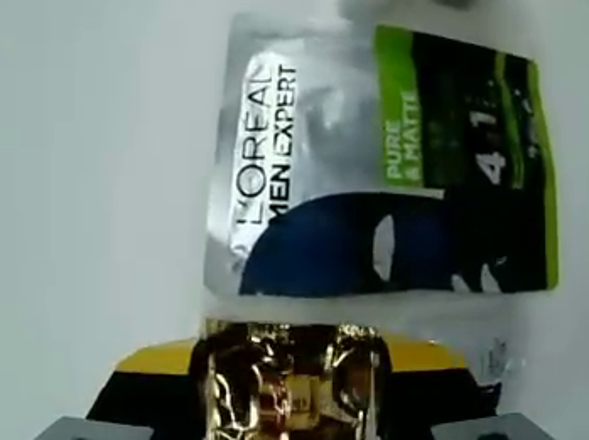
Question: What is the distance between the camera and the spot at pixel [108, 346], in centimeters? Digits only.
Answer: 12.4

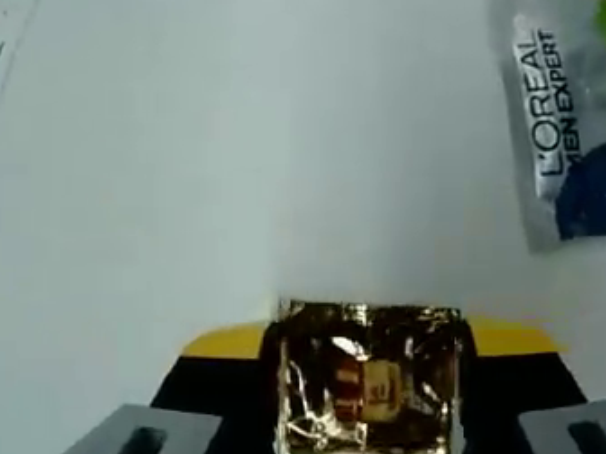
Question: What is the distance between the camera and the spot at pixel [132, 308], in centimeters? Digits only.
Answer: 14.4

